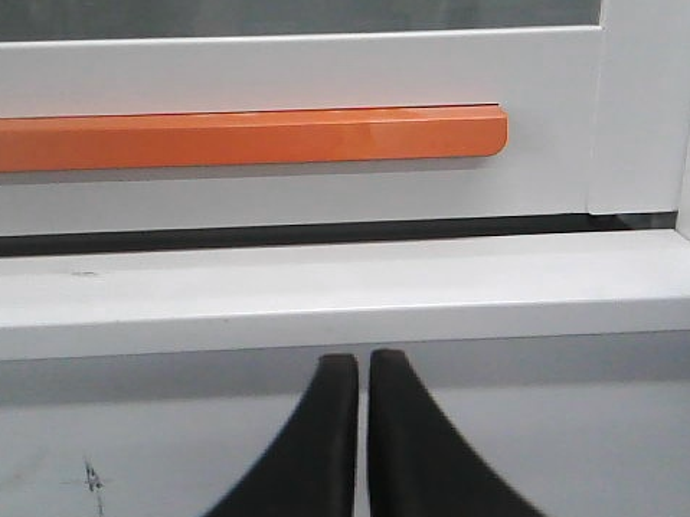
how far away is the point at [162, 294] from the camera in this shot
The depth of the point at [162, 294] is 14.1 inches.
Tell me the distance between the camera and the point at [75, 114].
The estimated depth of the point at [75, 114] from the camera is 14.7 inches.
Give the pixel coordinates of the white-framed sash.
[640, 49]
